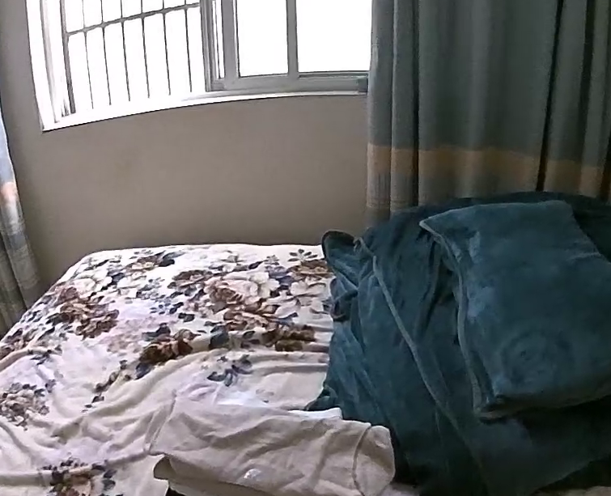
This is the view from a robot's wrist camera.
I'm trying to tell which is farther from the camera, the spot at (65, 302) or the spot at (210, 81). -> spot at (210, 81)
what's the real distance the spot at (248, 473) to the spot at (69, 280)
Report lengths in m. -> 1.24
How far back from the lens is the spot at (248, 473) in m? -> 0.60
I'm wondering how far the spot at (424, 236) is from the spot at (65, 302). Report lengths in m. -> 1.08
Depth difference? the spot at (194, 214) vs. the spot at (69, 280). Report lengths in m. -> 0.31
